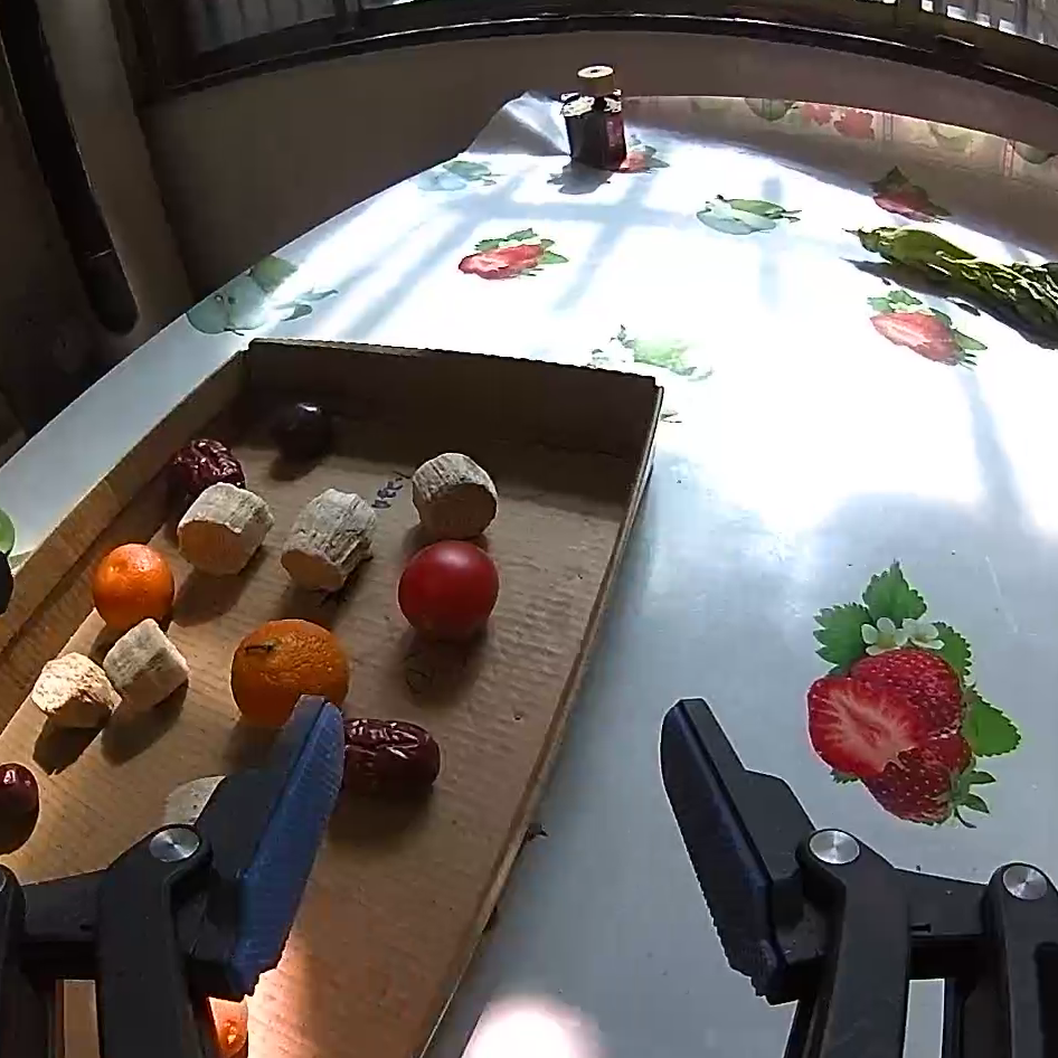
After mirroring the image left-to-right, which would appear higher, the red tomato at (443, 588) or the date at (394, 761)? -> the red tomato
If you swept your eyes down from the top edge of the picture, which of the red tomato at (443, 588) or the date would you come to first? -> the red tomato
